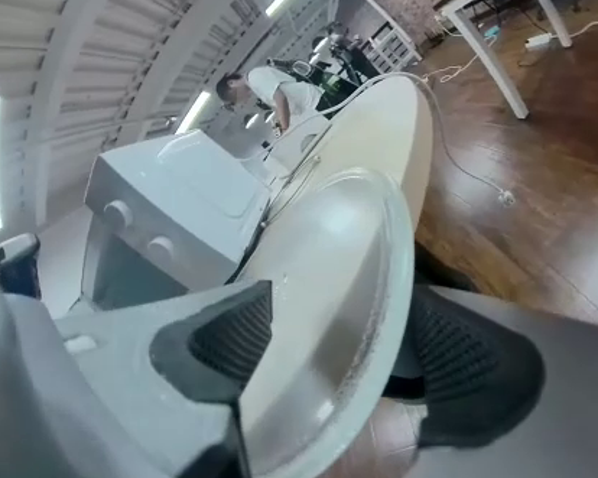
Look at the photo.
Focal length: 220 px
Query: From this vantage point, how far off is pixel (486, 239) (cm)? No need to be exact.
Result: 66
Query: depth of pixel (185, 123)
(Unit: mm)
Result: 2991
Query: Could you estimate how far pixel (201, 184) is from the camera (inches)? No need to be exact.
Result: 13
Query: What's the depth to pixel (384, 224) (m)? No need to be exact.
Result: 0.10
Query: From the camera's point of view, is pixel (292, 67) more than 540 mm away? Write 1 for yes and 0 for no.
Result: 1
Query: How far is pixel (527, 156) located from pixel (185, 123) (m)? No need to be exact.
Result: 3.98
